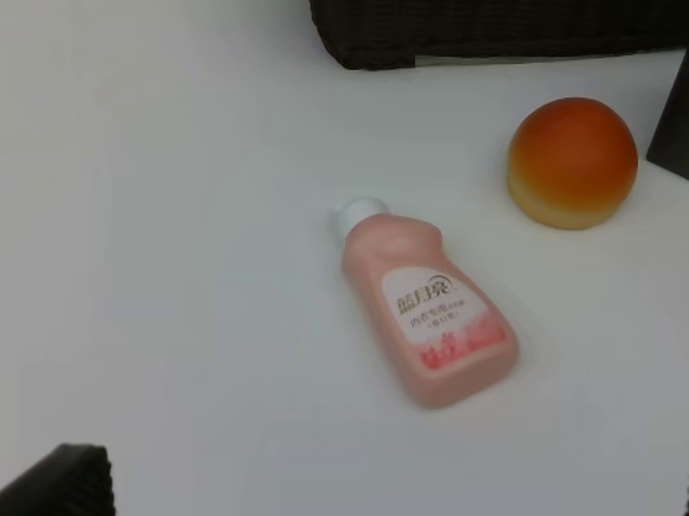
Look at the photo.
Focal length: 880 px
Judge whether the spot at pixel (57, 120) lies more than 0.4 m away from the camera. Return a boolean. True
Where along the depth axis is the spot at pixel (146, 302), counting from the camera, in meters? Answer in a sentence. Its depth is about 0.453 m.
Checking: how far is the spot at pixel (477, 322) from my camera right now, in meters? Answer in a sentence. I'd say 0.405 m.
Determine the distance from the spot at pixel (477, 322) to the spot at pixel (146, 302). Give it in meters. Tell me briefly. Roughly 0.168 m.
